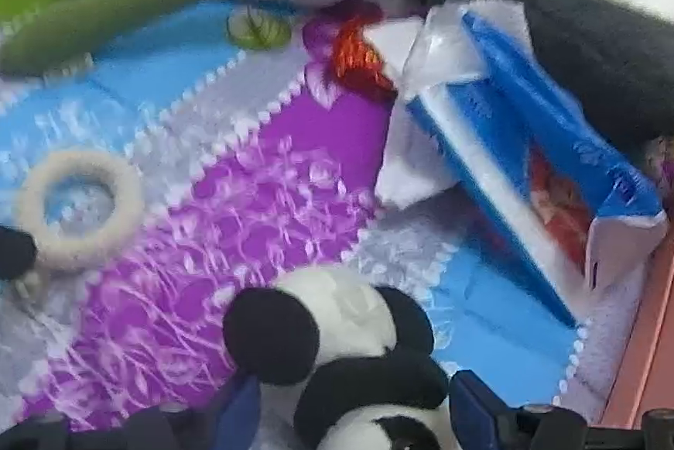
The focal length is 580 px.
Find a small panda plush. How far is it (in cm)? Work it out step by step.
Position in the image: (338, 352)
Opposite edges: (298, 438), (433, 359)
Span in pixels = sqrt((433 - 298)**2 + (438 - 359)**2) = 156 px
Real span ~ 4.4 cm
Distance = focal length * real span / span in pixels = 580 * 4.4 / 156 = 16.4 cm
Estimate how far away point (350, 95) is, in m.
0.316
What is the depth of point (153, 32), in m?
0.309
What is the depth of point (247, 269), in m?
0.242
